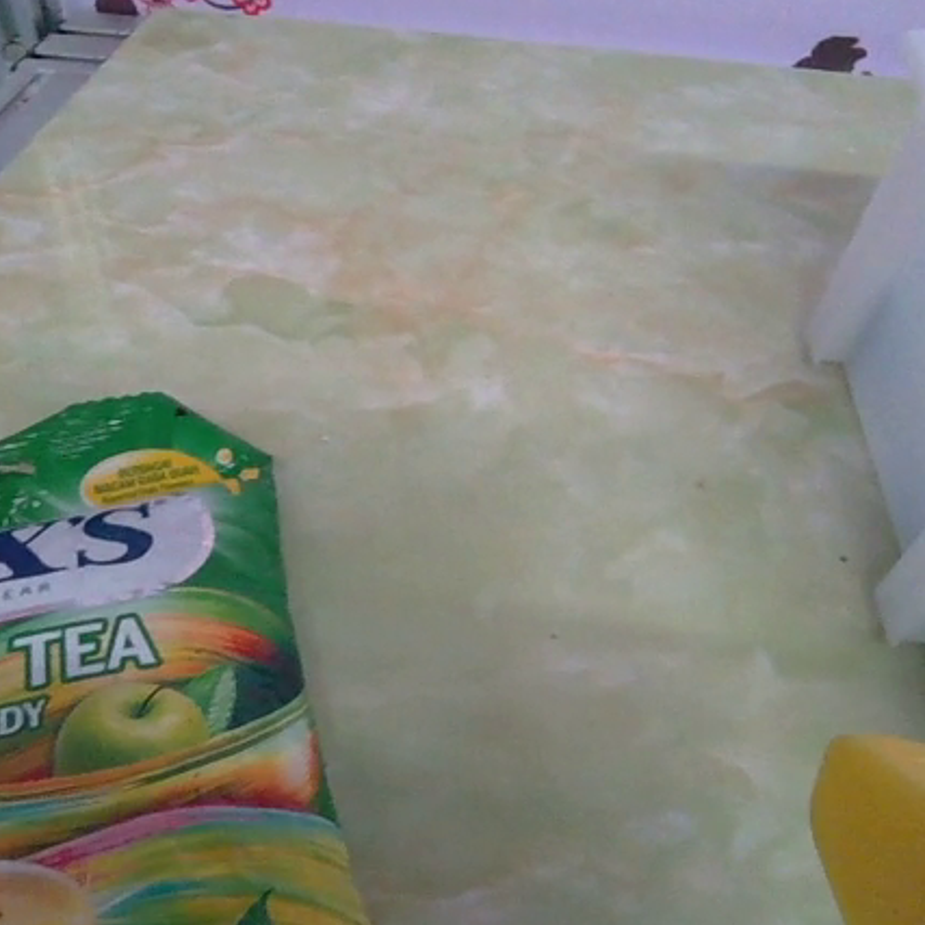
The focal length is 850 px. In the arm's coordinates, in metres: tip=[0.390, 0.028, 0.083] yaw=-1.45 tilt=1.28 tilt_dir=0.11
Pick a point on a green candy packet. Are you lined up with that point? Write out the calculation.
Green candy packet: pixel (11, 653)
Going straight down, the gripper lands at: (376, 912)
Offset right in the image ≈ -0.065 m
Offset up in the image ≈ 0.032 m
Image right, in the arm's axes = (cos(yaw), sin(yaw)) = (cos(-1.45), sin(-1.45)) = (0.121, -0.993)
Image up, in the arm's axes = (-sin(yaw), cos(yaw)) = (0.993, 0.121)
Move = offset right * image right + offset up * image up = -0.065 * (0.121, -0.993) + 0.032 * (0.993, 0.121) = (0.024, 0.068) m
Goal = tip + move = (0.390, 0.028) + (0.024, 0.068) = (0.414, 0.096) m
Distance to move = sqrt(0.024^2 + 0.068^2) = 0.072 m
Lined up (within 0.02 m)? 0.072 >= 0.02, so no
